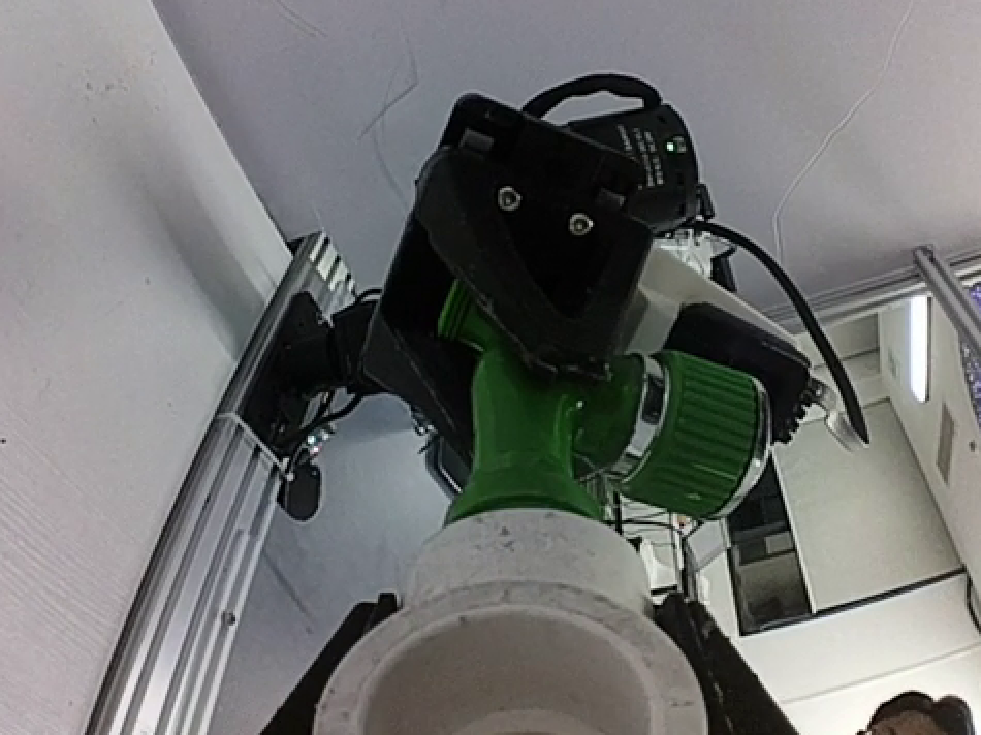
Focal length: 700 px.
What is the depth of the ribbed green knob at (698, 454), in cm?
16.1
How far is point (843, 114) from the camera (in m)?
0.722
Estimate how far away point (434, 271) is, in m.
0.199
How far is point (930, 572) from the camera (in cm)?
437.0
